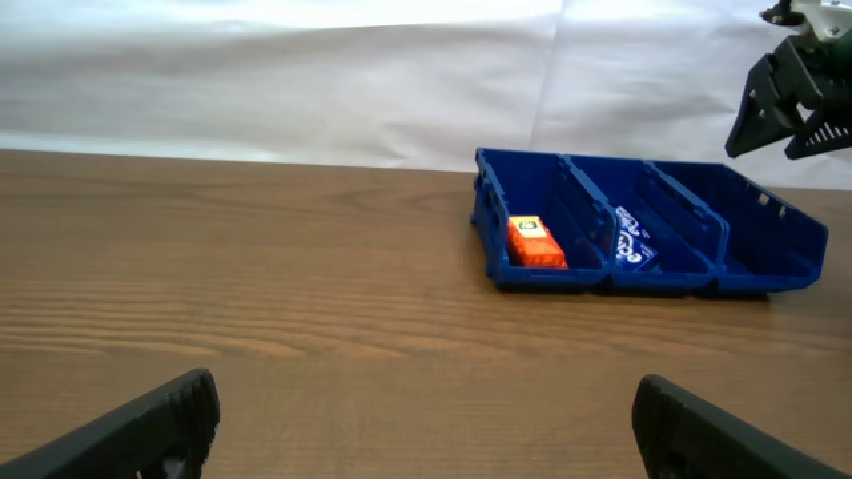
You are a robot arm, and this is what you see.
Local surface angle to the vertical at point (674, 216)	3 deg
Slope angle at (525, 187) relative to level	85 deg
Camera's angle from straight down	58 deg
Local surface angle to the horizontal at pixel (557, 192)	86 deg
